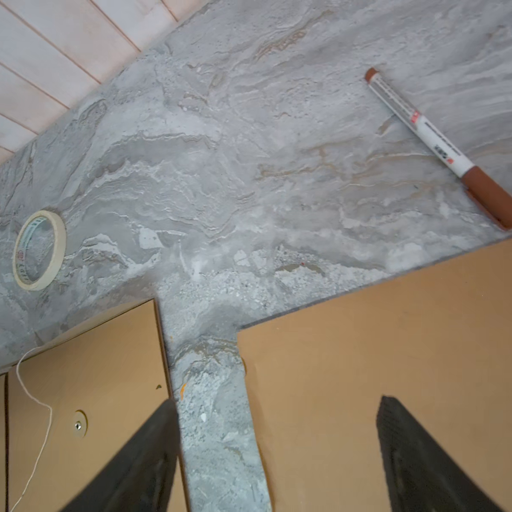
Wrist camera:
### vertical gripper-frame offset to the round button located at x=79, y=426? Roughly is fine.
7 inches down.

### how far is the tape roll located at x=39, y=251 off the gripper centerline, left or right? Roughly is fine.
12 inches left.

### How far should I advance the hand so its fingertips are level with the round button located at x=79, y=426? Roughly is fine.
5 inches.

### Say the depth of the brown-capped marker located at x=437, y=146. Roughly is fine.
7 inches.

### You're trying to reach the round button located at x=79, y=426. Move left or right?
Left.

### Please say if the brown-capped marker located at x=437, y=146 is on the left or right of the tool.
Right.

### The tape roll located at x=39, y=251: still ahead of the fingertips after they advance 18 inches in the direction they face? Reply YES or NO.
NO.

